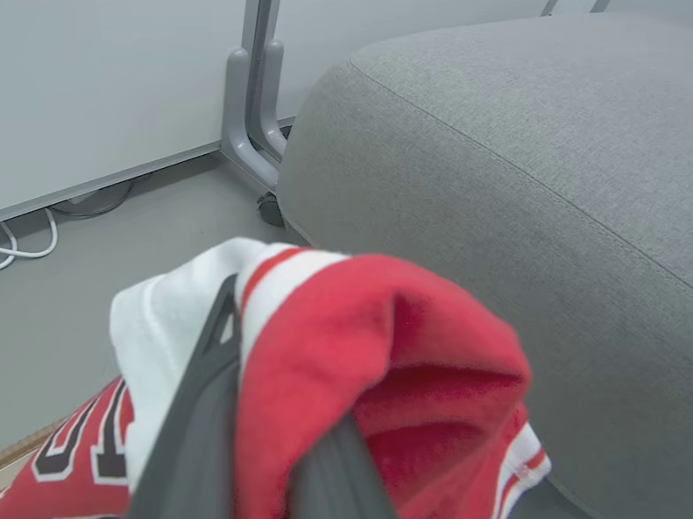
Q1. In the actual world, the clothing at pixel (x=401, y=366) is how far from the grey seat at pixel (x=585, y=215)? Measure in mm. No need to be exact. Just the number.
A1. 335

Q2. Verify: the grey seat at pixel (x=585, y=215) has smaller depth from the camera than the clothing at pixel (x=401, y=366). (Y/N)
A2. N

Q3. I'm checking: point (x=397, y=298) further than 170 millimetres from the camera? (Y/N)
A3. N

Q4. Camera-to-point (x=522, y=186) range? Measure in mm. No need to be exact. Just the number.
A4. 382

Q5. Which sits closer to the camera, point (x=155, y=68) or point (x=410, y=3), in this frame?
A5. point (x=155, y=68)

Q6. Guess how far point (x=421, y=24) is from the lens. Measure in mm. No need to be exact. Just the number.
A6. 980

